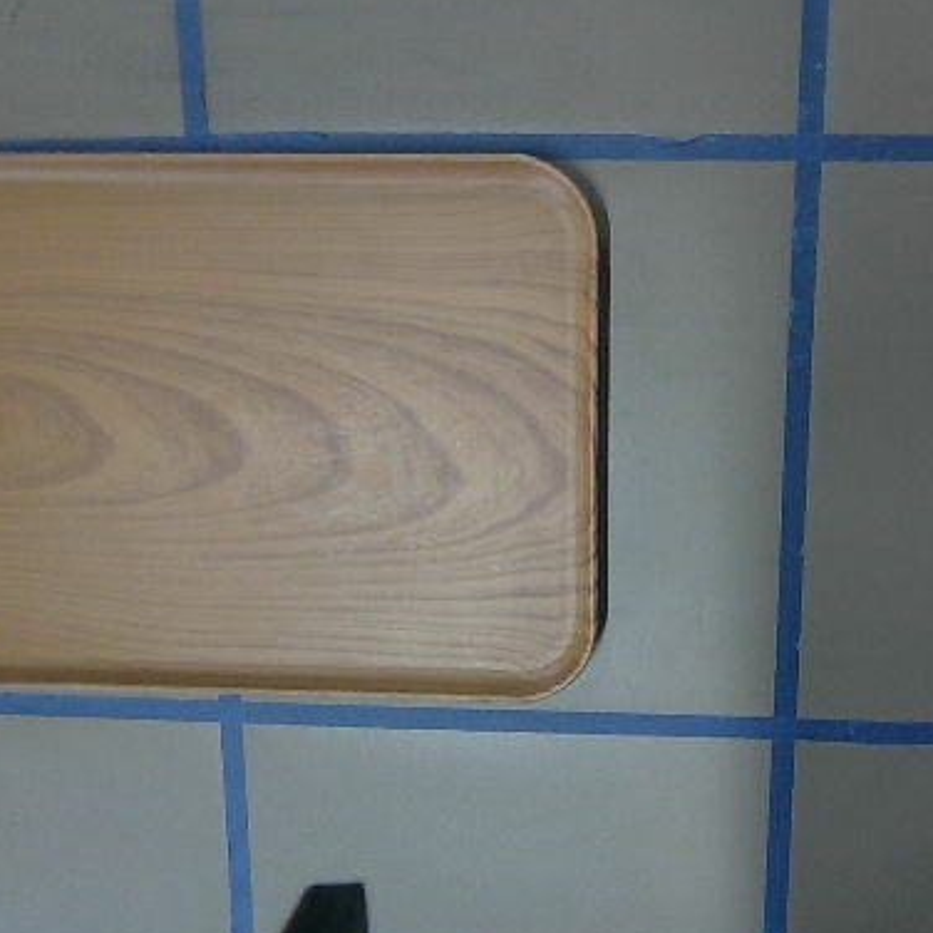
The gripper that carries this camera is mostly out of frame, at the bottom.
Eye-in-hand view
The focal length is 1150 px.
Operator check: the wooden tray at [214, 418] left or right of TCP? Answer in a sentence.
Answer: To center on the wooden tray at [214, 418], the arm must translate left.
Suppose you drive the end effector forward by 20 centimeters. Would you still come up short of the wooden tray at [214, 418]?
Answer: yes
